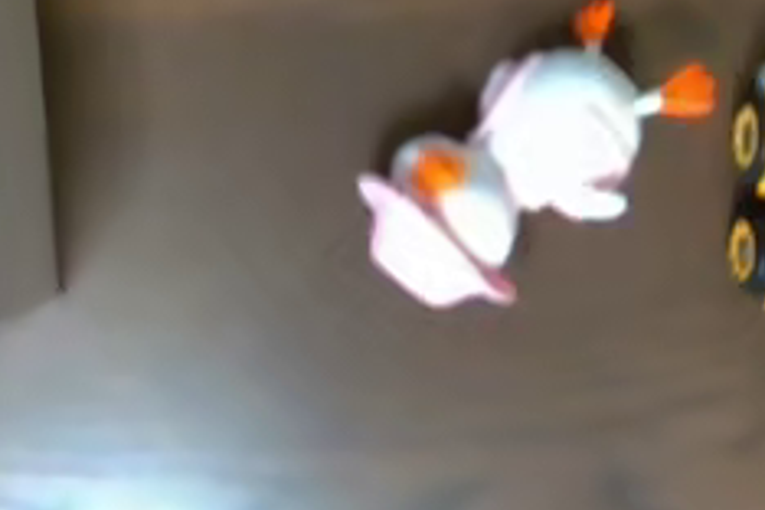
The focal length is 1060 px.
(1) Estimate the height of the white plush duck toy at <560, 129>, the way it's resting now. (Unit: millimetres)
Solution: approx. 55 millimetres
